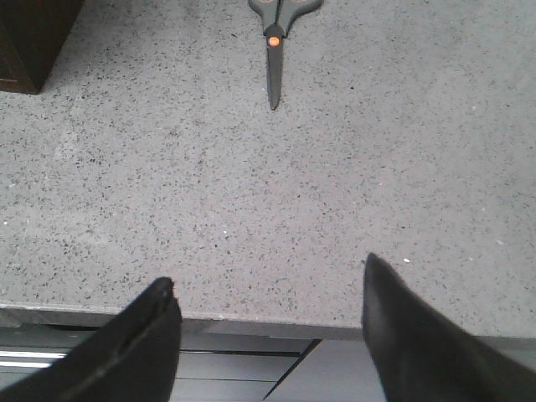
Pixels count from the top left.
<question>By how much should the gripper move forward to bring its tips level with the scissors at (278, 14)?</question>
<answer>About 13.9 in.</answer>
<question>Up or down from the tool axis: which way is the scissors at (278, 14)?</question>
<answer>Up.</answer>
